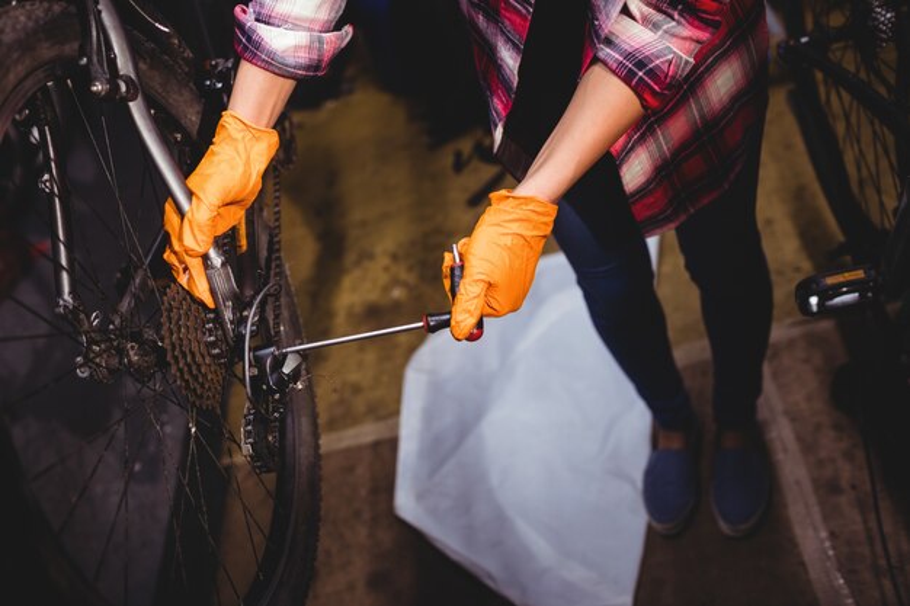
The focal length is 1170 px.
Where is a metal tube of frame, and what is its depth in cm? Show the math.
Location: (58, 212)
Endpoints: (50, 85), (67, 303)
Apparent size = √((67 − 50)² + (303 − 85)²) = 219 px
Physical size ≈ 20.3 cm
Depth = focal length × physical size / apparent size = 1170 × 20.3 / 219 = 108.5 cm
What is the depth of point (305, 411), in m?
1.242
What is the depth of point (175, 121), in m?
1.197
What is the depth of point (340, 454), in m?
1.505
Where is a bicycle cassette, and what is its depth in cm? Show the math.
Location: (194, 348)
Endpoints: (175, 284), (212, 409)
Apparent size = √((212 − 175)² + (409 − 284)²) = 130 px
Physical size ≈ 12.1 cm
Depth = focal length × physical size / apparent size = 1170 × 12.1 / 130 = 108.9 cm
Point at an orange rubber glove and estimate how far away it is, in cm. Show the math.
Location: (217, 198)
Endpoints: (178, 281), (250, 125)
Apparent size = √((250 − 178)² + (281 − 125)²) = 172 px
Physical size ≈ 15.5 cm
Depth = focal length × physical size / apparent size = 1170 × 15.5 / 172 = 105.4 cm
